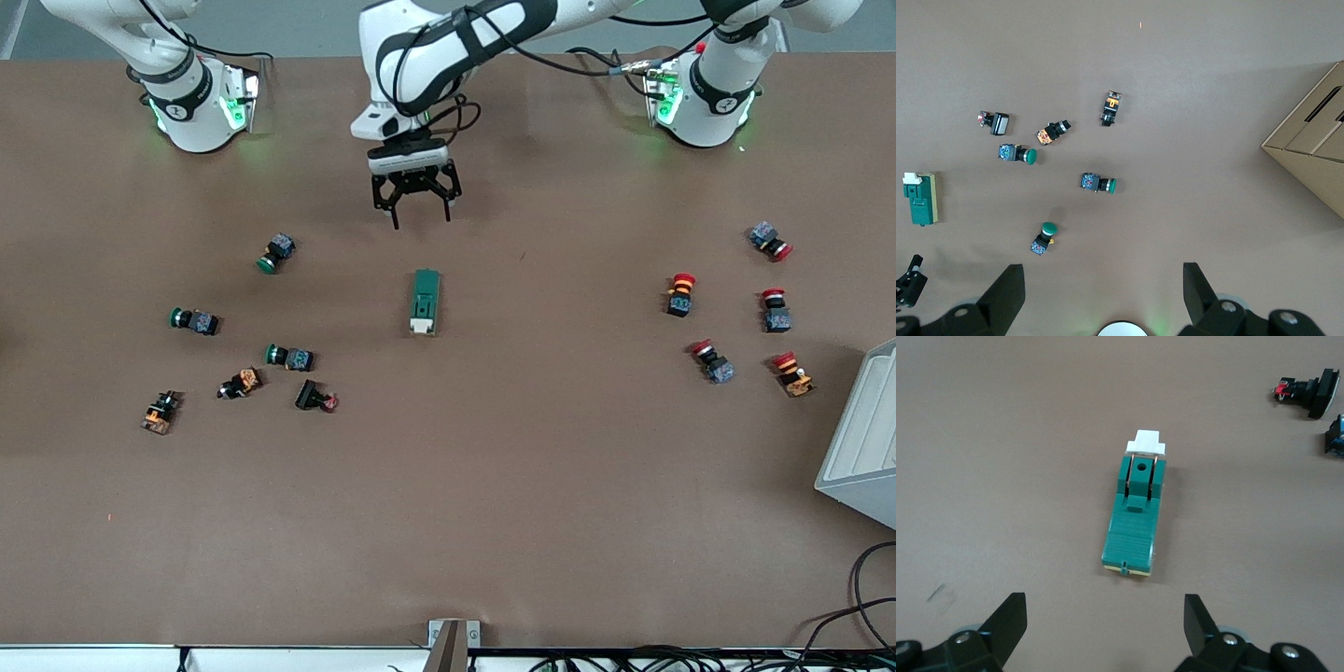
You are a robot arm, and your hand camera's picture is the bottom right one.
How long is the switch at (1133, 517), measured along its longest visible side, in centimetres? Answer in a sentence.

Measured end to end, the switch at (1133, 517) is approximately 14.3 cm.

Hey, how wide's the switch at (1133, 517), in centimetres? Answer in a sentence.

Edge to edge, the switch at (1133, 517) spans 4.3 cm.

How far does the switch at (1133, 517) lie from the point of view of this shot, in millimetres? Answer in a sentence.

Measured from the camera, the switch at (1133, 517) is 254 mm away.

